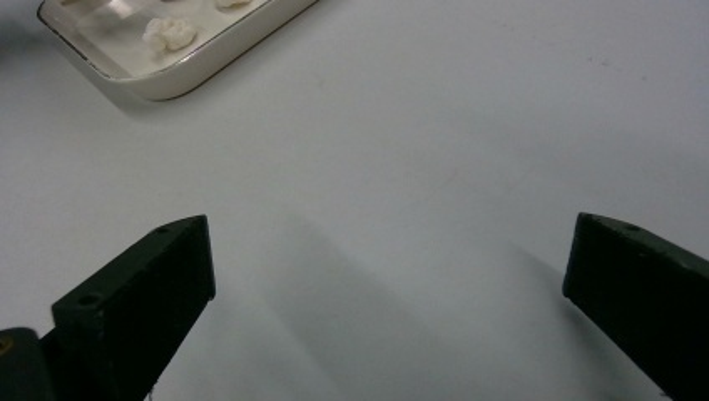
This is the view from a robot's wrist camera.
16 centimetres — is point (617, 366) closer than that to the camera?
Yep.

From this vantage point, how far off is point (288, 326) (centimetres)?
10.7 centimetres.

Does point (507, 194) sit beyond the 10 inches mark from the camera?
Nope.

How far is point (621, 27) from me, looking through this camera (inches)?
6.1 inches.

